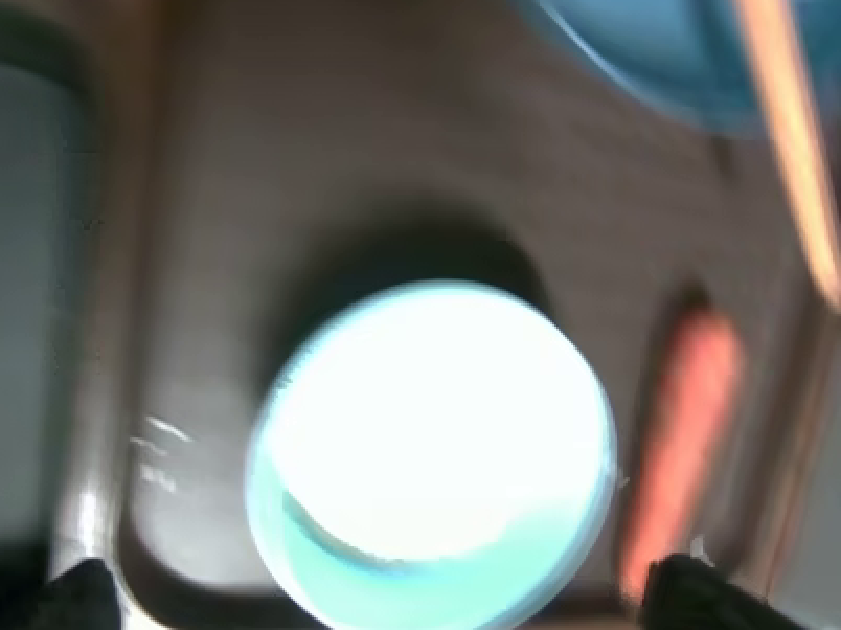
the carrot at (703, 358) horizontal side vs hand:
right
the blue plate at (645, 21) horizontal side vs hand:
right
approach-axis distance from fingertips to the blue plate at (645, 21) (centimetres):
20.9
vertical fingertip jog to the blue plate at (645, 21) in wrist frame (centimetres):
7.2 up
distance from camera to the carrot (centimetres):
27.1
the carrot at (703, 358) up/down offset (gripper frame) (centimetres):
5.0 down
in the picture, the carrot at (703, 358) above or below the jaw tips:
above
